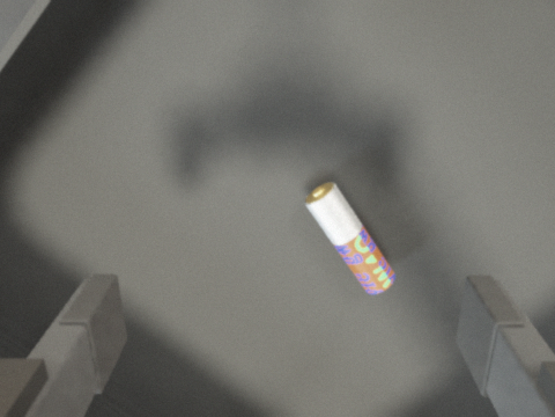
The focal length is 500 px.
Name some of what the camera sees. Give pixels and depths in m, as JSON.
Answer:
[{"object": "bin", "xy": [228, 170], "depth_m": 0.203}, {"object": "battery", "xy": [349, 238], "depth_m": 0.198}]

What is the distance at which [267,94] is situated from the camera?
0.624 feet

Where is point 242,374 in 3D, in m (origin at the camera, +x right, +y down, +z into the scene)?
(-0.017, 0.082, 0.247)

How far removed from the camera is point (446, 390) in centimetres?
24.8

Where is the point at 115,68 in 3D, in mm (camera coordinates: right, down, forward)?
(-61, -52, 188)

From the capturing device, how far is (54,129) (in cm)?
19.8

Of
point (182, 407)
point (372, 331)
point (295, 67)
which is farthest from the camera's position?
point (182, 407)

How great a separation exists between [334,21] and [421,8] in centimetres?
3.1

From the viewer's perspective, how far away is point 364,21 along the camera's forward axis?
0.179 meters

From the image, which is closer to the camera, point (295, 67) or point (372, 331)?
point (295, 67)

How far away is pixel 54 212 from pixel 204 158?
0.228ft

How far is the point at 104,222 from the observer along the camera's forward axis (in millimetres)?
214

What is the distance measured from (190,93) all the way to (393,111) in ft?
0.257

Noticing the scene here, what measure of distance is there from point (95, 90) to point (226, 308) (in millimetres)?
109

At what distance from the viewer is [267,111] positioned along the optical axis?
0.193m

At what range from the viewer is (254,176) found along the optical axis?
0.669 ft

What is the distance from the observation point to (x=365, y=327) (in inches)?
9.19

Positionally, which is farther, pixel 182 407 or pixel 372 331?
pixel 182 407
